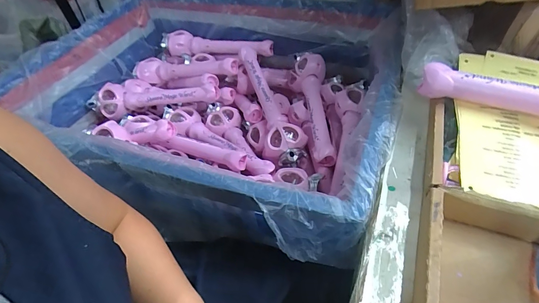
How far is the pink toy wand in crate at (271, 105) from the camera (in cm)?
78.6
